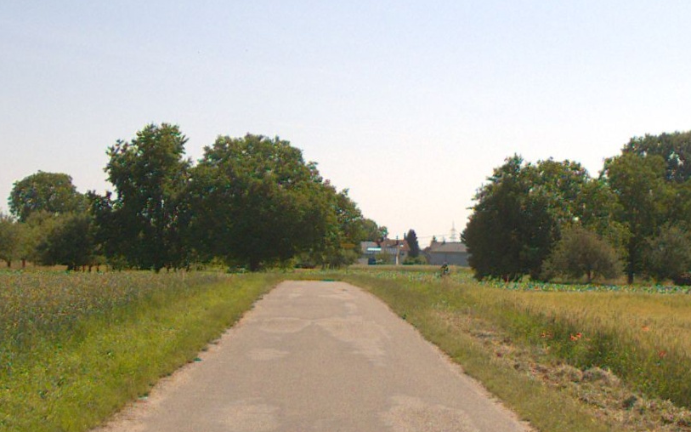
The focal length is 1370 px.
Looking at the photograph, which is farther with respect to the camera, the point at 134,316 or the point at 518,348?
the point at 134,316

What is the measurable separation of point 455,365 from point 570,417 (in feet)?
23.4

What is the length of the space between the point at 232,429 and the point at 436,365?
25.5 ft

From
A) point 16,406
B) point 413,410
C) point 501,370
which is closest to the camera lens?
point 16,406

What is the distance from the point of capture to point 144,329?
22408 mm

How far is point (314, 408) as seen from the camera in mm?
13356

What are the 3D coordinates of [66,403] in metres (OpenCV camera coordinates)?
(-2.55, 1.63, 12.46)

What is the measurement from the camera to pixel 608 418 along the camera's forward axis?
40.8 feet

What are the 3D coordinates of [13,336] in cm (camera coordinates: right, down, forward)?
(-422, 146, 1733)

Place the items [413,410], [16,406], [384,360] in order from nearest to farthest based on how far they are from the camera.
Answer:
1. [16,406]
2. [413,410]
3. [384,360]

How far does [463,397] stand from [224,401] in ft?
8.69

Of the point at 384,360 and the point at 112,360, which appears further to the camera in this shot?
the point at 384,360

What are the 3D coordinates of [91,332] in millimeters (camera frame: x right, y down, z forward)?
(-3701, 1629, 19909)

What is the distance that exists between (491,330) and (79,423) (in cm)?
1396

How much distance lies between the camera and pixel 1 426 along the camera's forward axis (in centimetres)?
1110

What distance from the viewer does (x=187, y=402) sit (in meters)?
14.1

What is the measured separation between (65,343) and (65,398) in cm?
530

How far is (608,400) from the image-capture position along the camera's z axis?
45.5 feet

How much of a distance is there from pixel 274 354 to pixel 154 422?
7.93 metres

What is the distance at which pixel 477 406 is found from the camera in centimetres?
1404

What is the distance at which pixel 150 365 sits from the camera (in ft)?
54.3

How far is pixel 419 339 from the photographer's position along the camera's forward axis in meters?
24.4
